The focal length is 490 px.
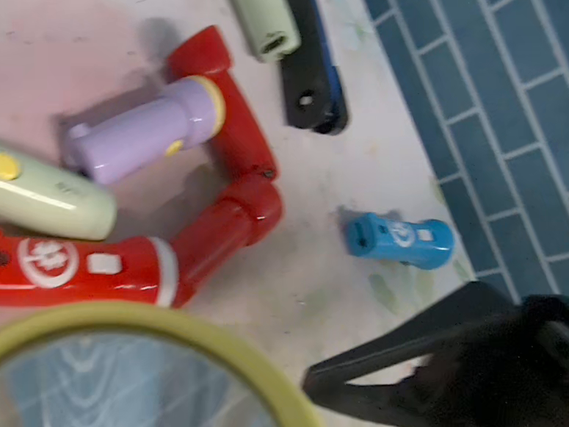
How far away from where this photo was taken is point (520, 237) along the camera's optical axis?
0.73 metres

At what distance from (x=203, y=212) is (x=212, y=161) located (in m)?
0.05

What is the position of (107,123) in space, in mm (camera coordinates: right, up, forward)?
(-110, 54, 302)

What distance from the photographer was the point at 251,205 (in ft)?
1.21

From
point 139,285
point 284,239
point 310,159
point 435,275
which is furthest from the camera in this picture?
point 435,275

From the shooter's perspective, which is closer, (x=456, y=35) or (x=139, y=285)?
(x=139, y=285)

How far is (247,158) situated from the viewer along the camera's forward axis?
39.5 cm

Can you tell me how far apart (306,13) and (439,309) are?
1.196 ft

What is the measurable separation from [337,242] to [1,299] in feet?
1.13

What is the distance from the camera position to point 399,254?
0.54 meters

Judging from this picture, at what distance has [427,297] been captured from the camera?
61.6 cm

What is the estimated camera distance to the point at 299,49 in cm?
50.8

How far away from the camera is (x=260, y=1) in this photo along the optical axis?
0.48 meters

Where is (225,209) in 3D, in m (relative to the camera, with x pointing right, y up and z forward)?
(-0.042, 0.002, 0.354)

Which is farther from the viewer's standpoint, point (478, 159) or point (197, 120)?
point (478, 159)

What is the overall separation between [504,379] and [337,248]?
288mm

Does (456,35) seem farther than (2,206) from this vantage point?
Yes

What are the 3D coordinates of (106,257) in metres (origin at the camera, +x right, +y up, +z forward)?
(-0.096, -0.023, 0.260)

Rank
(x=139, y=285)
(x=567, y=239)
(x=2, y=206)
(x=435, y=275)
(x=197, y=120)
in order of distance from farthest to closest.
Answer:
(x=567, y=239) > (x=435, y=275) > (x=197, y=120) > (x=139, y=285) > (x=2, y=206)

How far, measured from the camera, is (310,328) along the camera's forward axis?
44.4 centimetres

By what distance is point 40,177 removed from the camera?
242 millimetres

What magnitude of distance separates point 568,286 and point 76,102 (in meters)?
0.62

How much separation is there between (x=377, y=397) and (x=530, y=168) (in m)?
0.56
